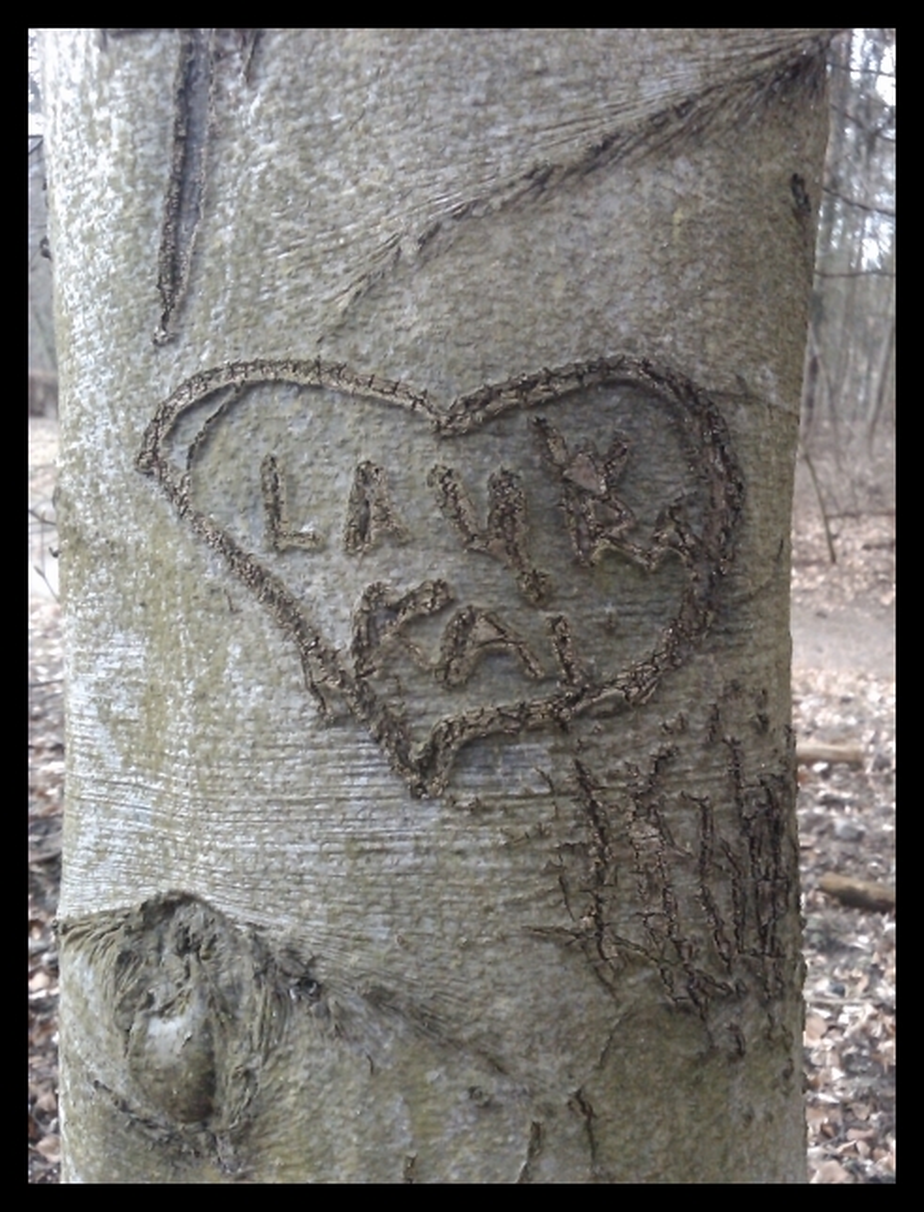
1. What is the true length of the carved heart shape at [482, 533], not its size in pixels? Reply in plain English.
Along its longest axis, the carved heart shape at [482, 533] measures 11.8 inches.
